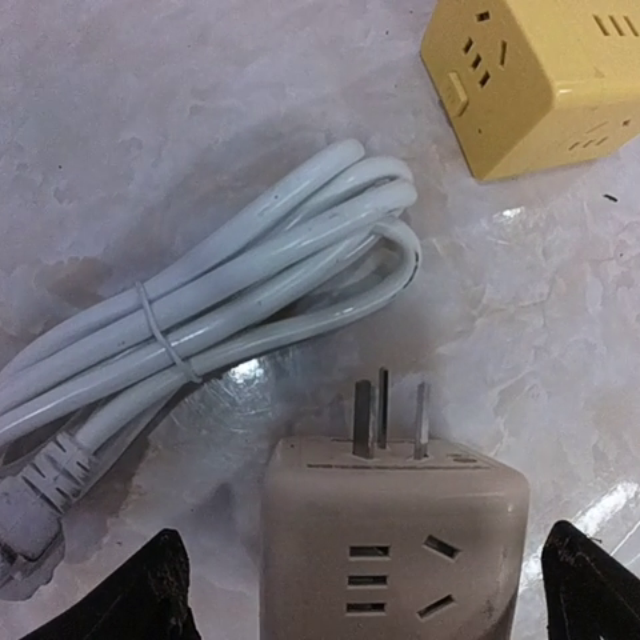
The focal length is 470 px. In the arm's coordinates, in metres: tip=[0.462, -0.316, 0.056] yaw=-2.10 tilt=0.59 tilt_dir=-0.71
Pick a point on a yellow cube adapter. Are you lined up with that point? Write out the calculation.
Yellow cube adapter: pixel (548, 83)
Where the gripper would land: (364, 554)
Error right in the image ≈ 0.045 m
Error up in the image ≈ 0.105 m
Image right, in the arm's axes = (cos(yaw), sin(yaw)) = (cos(-2.10), sin(-2.10)) = (-0.505, -0.863)
Image up, in the arm's axes = (-sin(yaw), cos(yaw)) = (0.863, -0.505)
Move = error right × image right + error up × image up = 0.045 × (-0.505, -0.863) + 0.105 × (0.863, -0.505) = (0.068, -0.092) m
Target = tip + move = (0.462, -0.316) + (0.068, -0.092) = (0.530, -0.408) m
Length of the move = √(0.068² + (-0.092)²) = 0.114 m
Lined up (within 0.02 m)? 0.114 ≥ 0.02, so no
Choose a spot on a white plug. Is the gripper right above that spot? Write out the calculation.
White plug: pixel (394, 539)
Where the gripper would land: (364, 554)
Error right in the image ≈ 0.004 m
Error up in the image ≈ 0.007 m
Image right, in the arm's axes = (cos(yaw), sin(yaw)) = (cos(-2.10), sin(-2.10)) = (-0.505, -0.863)
Image up, in the arm's axes = (-sin(yaw), cos(yaw)) = (0.863, -0.505)
Move = error right × image right + error up × image up = 0.004 × (-0.505, -0.863) + 0.007 × (0.863, -0.505) = (0.004, -0.007) m
Target = tip + move = (0.462, -0.316) + (0.004, -0.007) = (0.466, -0.323) m
Length of the move = √(0.004² + (-0.007)²) = 0.008 m
Lined up (within 0.02 m)? 0.008 < 0.02, so yes
